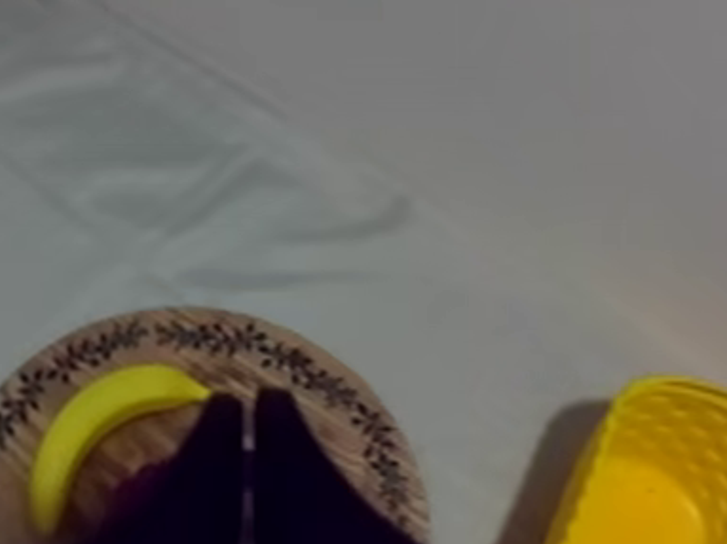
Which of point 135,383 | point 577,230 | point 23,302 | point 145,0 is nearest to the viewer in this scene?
point 135,383

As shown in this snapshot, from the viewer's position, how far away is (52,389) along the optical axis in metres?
0.45

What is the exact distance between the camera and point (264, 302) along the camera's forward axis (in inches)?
20.87

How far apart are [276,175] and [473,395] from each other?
0.24 meters

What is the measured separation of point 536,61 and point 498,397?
23.9cm

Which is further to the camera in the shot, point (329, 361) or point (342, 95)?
point (342, 95)

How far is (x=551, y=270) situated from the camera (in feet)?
1.92

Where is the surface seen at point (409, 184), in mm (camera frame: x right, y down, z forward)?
(38, -72, 608)

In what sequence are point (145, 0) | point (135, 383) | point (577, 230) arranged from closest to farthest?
point (135, 383) < point (577, 230) < point (145, 0)

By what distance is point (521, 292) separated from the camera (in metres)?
0.58

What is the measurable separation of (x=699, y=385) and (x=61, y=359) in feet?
1.38

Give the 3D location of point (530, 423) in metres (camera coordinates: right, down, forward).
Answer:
(0.122, 0.110, 0.519)

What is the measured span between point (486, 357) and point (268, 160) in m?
0.24

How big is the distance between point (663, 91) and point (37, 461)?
0.46m

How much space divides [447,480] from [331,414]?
9.1 centimetres

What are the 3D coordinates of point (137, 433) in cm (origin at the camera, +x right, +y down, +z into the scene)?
(-14.6, 10.7, 45.9)

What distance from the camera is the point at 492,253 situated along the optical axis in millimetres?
593

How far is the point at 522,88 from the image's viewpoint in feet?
1.66

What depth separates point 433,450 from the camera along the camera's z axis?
49.4 centimetres

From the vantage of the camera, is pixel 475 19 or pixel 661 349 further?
pixel 661 349

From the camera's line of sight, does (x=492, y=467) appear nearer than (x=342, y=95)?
Yes

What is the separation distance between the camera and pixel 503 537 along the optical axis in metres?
0.47

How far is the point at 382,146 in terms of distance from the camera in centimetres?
60.3
